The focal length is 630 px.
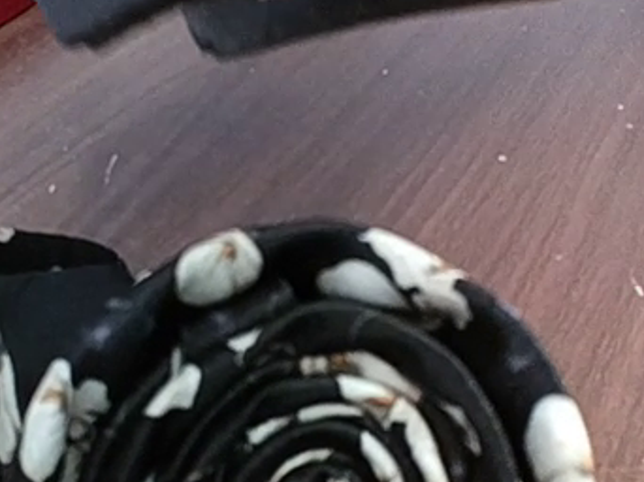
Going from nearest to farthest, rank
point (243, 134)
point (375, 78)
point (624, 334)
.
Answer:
1. point (624, 334)
2. point (243, 134)
3. point (375, 78)

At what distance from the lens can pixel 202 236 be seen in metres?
0.164

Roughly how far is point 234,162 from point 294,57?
68 millimetres

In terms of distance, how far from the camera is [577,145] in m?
0.192

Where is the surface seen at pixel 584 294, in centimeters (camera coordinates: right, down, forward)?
(6.5, 1.2, 14.8)

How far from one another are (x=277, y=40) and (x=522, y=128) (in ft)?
0.334

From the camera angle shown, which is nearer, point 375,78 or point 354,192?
point 354,192

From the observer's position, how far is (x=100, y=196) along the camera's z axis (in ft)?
0.582

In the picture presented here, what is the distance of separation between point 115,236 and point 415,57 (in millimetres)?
132

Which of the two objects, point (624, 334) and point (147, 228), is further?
point (147, 228)

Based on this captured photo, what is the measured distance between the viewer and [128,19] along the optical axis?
0.274 feet

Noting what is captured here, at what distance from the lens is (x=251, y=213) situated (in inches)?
6.68

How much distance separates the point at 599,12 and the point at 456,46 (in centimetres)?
9.2

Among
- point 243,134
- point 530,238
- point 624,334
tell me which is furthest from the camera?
point 243,134

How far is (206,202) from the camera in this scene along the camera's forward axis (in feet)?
0.570

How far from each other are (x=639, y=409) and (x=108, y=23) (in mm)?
127

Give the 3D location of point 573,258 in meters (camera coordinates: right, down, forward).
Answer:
(0.065, 0.004, 0.157)

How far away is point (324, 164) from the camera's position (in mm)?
184

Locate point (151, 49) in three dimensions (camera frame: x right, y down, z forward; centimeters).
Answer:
(-6.8, -7.9, 24.3)

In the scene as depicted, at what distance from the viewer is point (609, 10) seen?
0.895 ft

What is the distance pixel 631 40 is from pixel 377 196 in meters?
0.165

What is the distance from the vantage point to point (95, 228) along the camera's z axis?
6.56 inches
